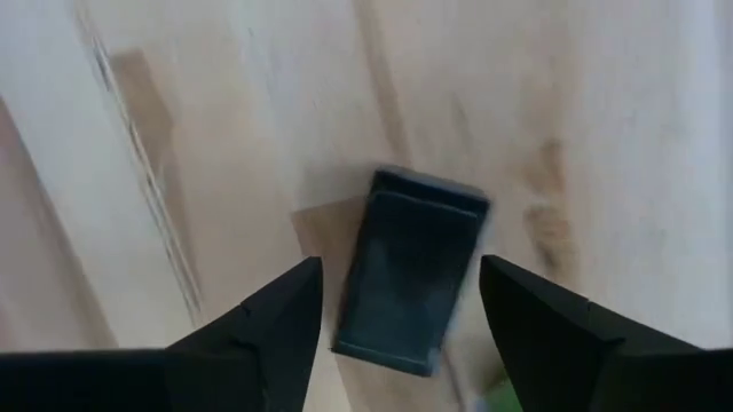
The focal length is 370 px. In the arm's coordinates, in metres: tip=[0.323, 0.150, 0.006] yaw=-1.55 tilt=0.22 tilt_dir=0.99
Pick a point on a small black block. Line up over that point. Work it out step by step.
Small black block: pixel (412, 272)
Going straight down, the gripper lands at: (409, 269)
Offset right in the picture ~ 0.001 m
Offset up in the picture ~ -0.001 m
Picture right, in the arm's axes = (cos(yaw), sin(yaw)) = (cos(-1.55), sin(-1.55)) = (0.021, -1.000)
Picture up, in the arm's axes = (-sin(yaw), cos(yaw)) = (1.000, 0.021)
Move = offset right * picture right + offset up * picture up = 0.001 * (0.021, -1.000) + (-0.001) * (1.000, 0.021) = (-0.001, -0.001) m
New position = tip + move = (0.323, 0.150) + (-0.001, -0.001) = (0.322, 0.149) m
Length of the move = sqrt((-0.001)**2 + (-0.001)**2) = 0.001 m
Lined up to begin with (within 0.02 m)? 0.001 < 0.02, so yes
